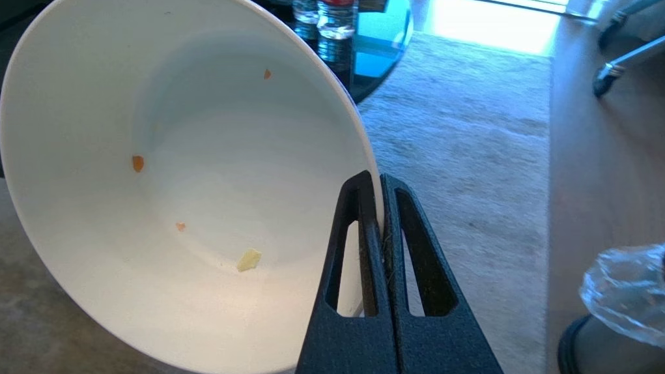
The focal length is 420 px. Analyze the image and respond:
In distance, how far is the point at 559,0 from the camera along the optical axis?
1.934 m

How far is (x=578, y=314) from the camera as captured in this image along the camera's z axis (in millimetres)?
877

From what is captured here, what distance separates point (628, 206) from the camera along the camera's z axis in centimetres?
110.6

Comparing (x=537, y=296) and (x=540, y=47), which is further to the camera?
(x=540, y=47)

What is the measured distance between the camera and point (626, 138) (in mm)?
1302

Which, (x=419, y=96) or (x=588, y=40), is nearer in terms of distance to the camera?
(x=419, y=96)

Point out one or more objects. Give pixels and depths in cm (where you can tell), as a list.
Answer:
- dish (185, 180)
- trash bin (653, 329): 52.2 cm

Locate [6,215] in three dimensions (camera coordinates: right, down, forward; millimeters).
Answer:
(-769, 69, 1000)

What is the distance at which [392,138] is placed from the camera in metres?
1.252

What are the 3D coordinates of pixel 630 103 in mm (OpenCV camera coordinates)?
(1031, -288, 1431)

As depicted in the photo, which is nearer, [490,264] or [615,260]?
[615,260]

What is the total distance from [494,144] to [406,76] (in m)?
0.415

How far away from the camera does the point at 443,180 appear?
3.733 ft

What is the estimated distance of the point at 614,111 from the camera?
1.403 meters

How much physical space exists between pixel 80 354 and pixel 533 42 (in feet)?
5.956

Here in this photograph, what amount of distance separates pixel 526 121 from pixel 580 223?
1.353 ft

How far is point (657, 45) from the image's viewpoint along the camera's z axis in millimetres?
1253

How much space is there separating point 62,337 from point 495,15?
6.306ft
